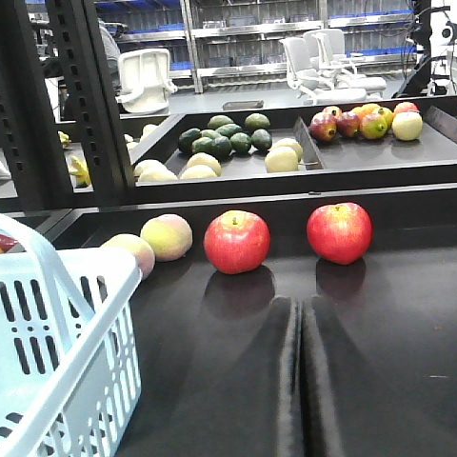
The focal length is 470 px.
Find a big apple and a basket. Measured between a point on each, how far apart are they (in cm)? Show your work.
Big apple: pixel (236, 238), depth ~ 67.1 cm
Basket: pixel (67, 359), depth ~ 31.5 cm
Gap in the image plane ~ 9.0 cm
Depth gap = 67.1 - 31.5 = 35.6 cm
Total distance = sqrt(gap in the image plane**2 + depth gap**2) = sqrt(9.0**2 + 35.6**2) = 36.7 cm
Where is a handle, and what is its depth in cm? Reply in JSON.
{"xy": [51, 273], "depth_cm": 30.8}
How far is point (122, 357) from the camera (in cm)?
42.5
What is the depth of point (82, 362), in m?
0.32
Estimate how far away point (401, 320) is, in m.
0.57
